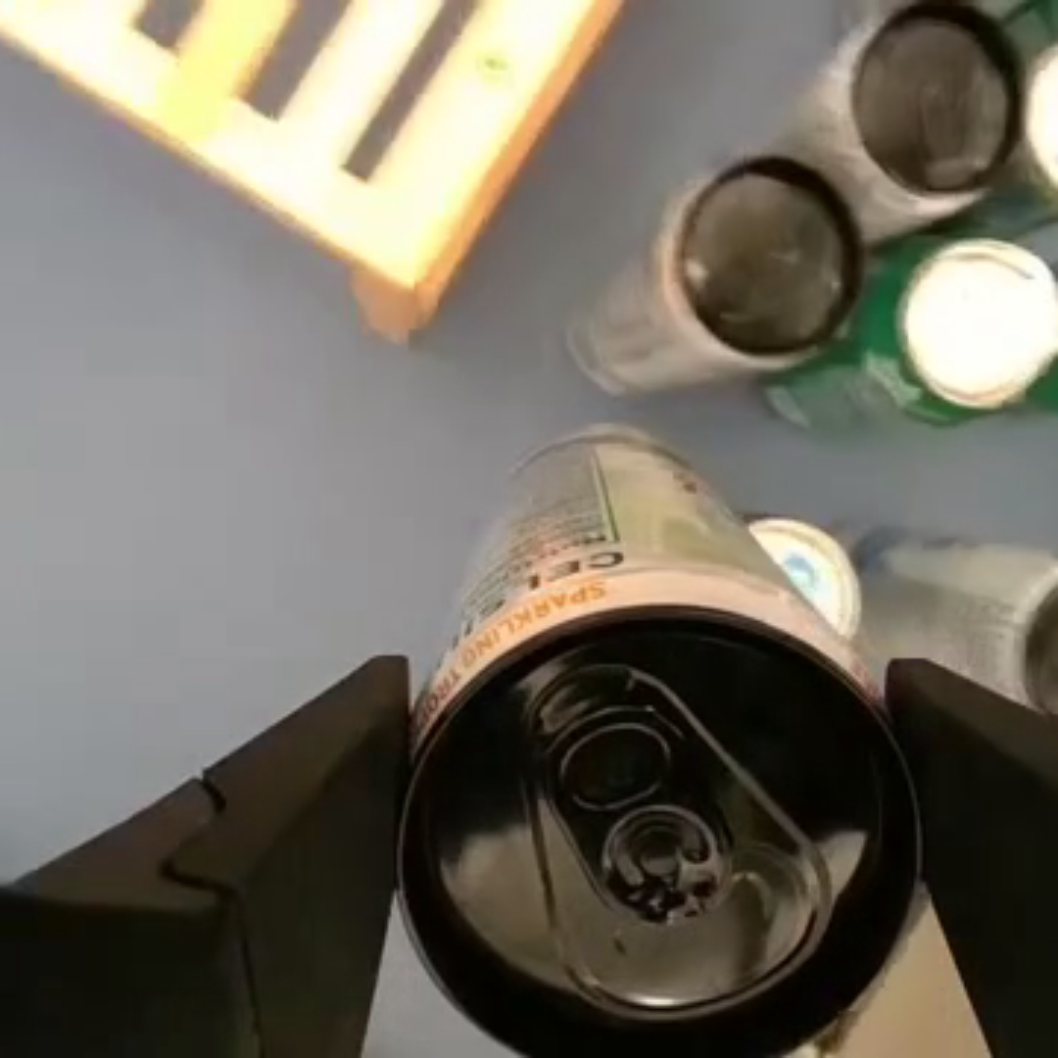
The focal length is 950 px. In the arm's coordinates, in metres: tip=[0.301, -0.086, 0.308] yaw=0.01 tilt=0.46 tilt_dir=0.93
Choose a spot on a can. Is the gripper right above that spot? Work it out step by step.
Can: pixel (662, 841)
Going straight down, the gripper lands at: (653, 704)
Gap right in the picture ≈ -0.003 m
Gap up in the picture ≈ -0.012 m
Picture right, in the arm's axes = (cos(yaw), sin(yaw)) = (cos(0.01), sin(0.01)) = (1.000, 0.010)
Picture up, in the arm's axes = (-sin(yaw), cos(yaw)) = (-0.010, 1.000)
Move = gap right · picture right + gap up · picture up = -0.003 · (1.000, 0.010) + (-0.012) · (-0.010, 1.000) = (-0.003, -0.012) m
Goal = tip + move = (0.301, -0.086) + (-0.003, -0.012) = (0.298, -0.098) m
Distance to move = √((-0.003)² + (-0.012)²) = 0.012 m
Lined up (within 0.02 m)? 0.012 < 0.02, so yes
